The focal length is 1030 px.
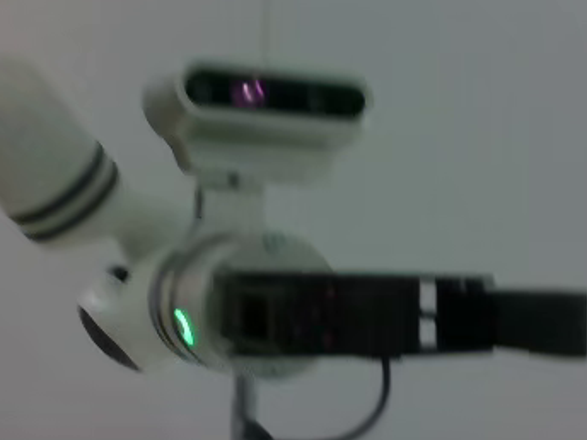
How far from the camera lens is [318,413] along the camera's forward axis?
0.942 m

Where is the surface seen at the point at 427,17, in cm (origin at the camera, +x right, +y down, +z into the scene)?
(11.9, -18.0, 92.3)

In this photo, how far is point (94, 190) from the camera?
544 millimetres

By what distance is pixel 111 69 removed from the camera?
893 millimetres

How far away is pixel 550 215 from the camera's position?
954 mm

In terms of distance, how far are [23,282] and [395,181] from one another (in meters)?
0.339

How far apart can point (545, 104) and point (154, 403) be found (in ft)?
1.465

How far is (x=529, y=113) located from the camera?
3.097ft

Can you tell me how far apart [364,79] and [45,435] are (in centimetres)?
42.3

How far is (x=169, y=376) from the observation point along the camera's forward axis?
0.924 m

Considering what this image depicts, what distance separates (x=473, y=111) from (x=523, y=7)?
10.3cm

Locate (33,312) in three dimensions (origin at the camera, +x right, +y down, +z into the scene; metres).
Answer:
(-0.226, 0.081, 0.907)

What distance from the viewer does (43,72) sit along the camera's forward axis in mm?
888

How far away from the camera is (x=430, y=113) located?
93.1cm

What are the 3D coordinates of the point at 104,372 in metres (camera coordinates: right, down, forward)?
(-0.167, 0.136, 0.918)

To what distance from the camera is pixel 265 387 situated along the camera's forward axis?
0.935m

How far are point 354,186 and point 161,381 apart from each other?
0.245m

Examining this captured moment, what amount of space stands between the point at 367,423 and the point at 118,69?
38.7 centimetres
